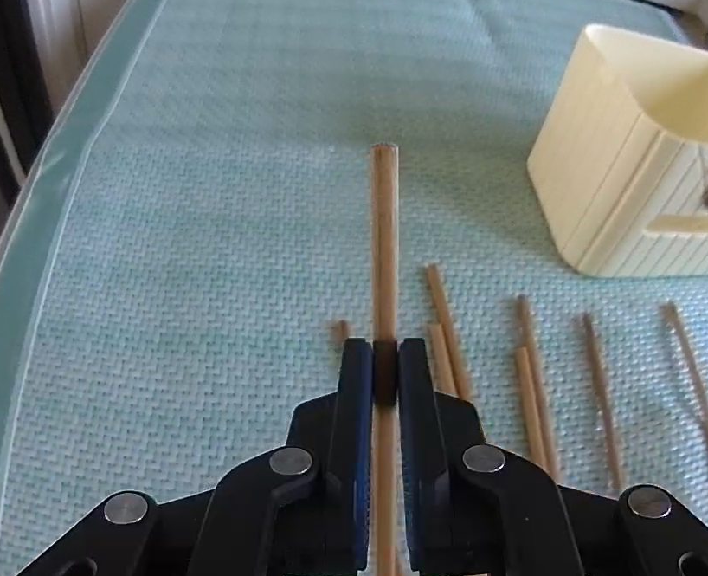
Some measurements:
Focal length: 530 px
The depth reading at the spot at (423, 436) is 8.4 cm.
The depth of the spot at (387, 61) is 46.3 cm.
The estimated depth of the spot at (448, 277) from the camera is 32.4 cm.
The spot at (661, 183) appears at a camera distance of 26.0 cm.
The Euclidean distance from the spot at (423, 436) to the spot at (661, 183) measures 25.1 cm.
